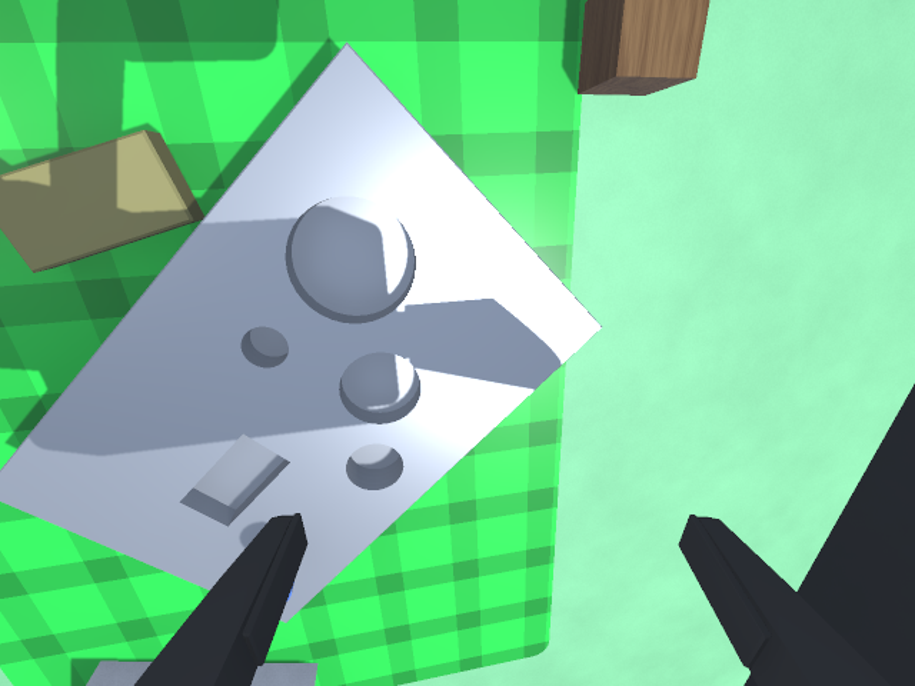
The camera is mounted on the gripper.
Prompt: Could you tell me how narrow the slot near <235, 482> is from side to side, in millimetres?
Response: roughly 20 millimetres

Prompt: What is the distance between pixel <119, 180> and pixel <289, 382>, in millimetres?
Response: roughly 77 millimetres

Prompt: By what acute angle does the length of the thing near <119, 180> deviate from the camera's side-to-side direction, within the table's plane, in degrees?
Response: roughly 17 deg

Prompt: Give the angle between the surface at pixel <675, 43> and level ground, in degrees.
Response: roughly 0 deg

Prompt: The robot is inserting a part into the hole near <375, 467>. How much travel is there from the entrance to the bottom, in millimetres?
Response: roughly 13 millimetres

